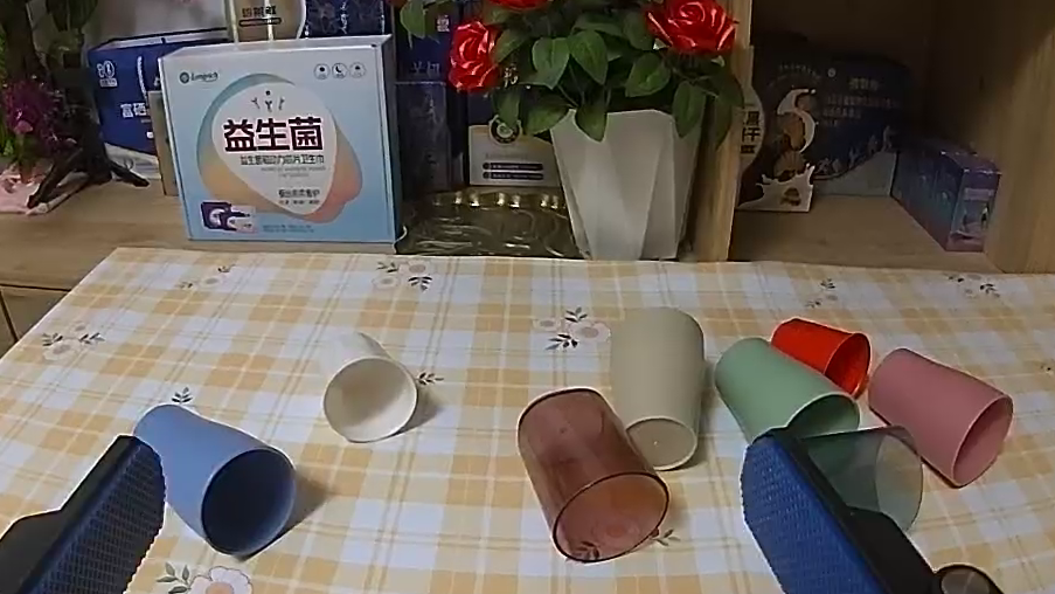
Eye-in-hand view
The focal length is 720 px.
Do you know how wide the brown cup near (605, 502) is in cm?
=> 6.2 cm.
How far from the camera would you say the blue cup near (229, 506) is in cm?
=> 41.1 cm.
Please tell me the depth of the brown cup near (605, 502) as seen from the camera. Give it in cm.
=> 36.6 cm.
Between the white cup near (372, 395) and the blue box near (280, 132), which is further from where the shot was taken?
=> The blue box.
